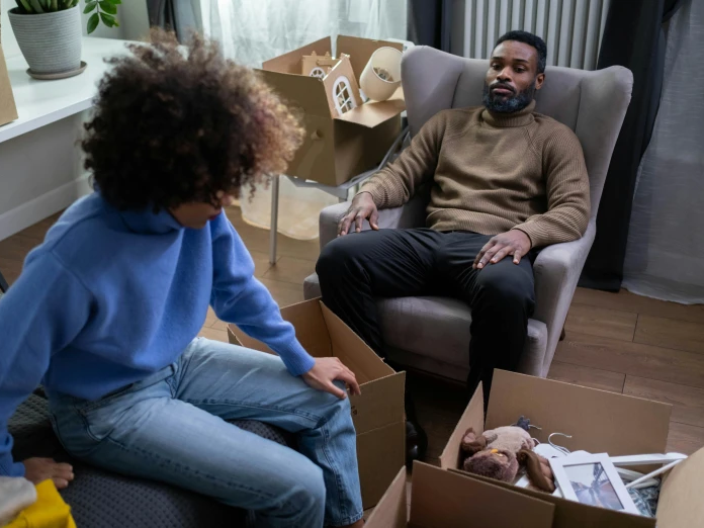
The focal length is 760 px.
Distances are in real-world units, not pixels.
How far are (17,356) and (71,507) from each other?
288 mm

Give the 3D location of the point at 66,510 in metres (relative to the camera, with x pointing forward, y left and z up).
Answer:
(1.09, 0.41, -0.36)

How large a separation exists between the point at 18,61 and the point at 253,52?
90 cm

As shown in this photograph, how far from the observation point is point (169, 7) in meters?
3.10

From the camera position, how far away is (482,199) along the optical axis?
6.96ft

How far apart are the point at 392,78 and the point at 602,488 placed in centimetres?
147

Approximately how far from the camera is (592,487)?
157 centimetres

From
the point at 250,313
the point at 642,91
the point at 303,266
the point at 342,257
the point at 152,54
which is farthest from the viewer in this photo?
the point at 303,266

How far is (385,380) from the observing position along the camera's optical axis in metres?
1.58

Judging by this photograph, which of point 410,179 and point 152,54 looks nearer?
point 152,54

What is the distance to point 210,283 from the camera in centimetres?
133

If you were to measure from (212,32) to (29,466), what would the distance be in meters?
2.34

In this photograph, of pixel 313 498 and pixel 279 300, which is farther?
pixel 279 300

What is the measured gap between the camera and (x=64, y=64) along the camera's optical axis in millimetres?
2587

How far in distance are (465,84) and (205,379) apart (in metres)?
1.36

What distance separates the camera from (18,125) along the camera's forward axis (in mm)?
2219

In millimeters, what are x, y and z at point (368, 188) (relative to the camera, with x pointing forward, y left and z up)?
(2151, -47, 213)

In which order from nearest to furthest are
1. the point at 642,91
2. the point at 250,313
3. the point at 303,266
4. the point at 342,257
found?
the point at 250,313, the point at 342,257, the point at 642,91, the point at 303,266

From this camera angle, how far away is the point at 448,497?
4.63 feet

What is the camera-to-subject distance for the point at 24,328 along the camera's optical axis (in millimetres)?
1042

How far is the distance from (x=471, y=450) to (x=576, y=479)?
224 millimetres

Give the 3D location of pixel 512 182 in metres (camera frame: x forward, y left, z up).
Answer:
(2.11, -0.44, 0.23)

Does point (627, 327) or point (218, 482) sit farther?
point (627, 327)
